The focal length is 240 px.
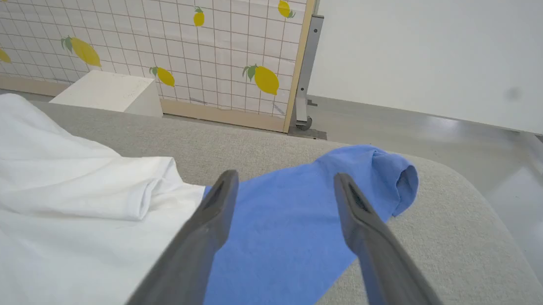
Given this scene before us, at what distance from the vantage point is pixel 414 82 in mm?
903

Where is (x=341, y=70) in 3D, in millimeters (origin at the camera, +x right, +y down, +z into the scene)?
(263, -306, 901)

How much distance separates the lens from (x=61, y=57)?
0.784 metres

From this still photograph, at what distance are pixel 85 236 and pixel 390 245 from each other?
0.222m

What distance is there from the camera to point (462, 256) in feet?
0.813

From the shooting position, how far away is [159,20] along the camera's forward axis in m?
0.678

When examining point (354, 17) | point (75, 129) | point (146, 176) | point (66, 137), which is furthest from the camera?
point (354, 17)

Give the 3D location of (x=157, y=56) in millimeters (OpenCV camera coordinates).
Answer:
(-352, -296, 751)

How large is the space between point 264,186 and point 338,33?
75.0 cm

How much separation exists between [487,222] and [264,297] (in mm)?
305

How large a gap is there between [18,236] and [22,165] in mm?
61

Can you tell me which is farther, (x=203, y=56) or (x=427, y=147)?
(x=427, y=147)

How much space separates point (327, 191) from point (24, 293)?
268 mm

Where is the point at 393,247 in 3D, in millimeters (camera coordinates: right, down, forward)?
(35, 28, 68)

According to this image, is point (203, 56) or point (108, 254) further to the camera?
point (203, 56)

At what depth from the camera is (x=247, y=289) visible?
0.608 feet

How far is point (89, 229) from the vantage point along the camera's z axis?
0.626 feet

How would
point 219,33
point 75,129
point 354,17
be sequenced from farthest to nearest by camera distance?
1. point 354,17
2. point 219,33
3. point 75,129

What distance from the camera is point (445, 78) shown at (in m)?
0.878

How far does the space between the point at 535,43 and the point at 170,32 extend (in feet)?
3.893

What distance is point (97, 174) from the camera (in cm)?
21.8

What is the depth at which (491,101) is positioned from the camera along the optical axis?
3.007 feet

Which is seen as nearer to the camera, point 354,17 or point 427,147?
point 354,17
